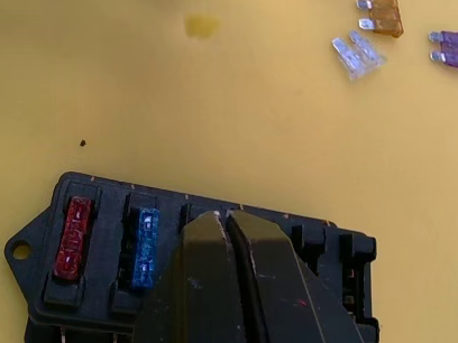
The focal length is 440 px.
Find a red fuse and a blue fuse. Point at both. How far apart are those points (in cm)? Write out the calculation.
Red fuse: at (71, 247), depth ≈ 10.2 cm
Blue fuse: at (146, 241), depth ≈ 10.7 cm
Difference in the image plane ≈ 1.7 cm
Depth difference = 10.7 − 10.2 = 0.5 cm
Straight-line distance = √(difference in the image plane² + depth difference²) = √(1.7² + 0.5²) = 1.8 cm
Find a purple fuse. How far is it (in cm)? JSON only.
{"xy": [456, 51], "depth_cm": 19.4}
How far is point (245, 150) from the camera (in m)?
0.154
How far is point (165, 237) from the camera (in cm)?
11.2
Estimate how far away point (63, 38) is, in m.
0.147
